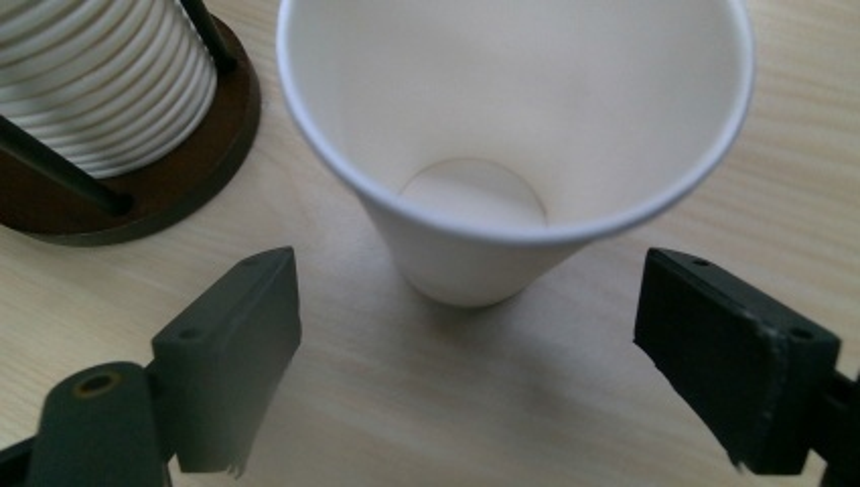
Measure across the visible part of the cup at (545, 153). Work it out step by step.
Real size ≈ 5.7 cm
Edge pixels: (317, 153), (725, 153)
Size in pixels = 725 - 317 = 408 px
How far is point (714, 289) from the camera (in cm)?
7.0
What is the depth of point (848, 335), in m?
0.136
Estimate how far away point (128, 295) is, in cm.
14.6
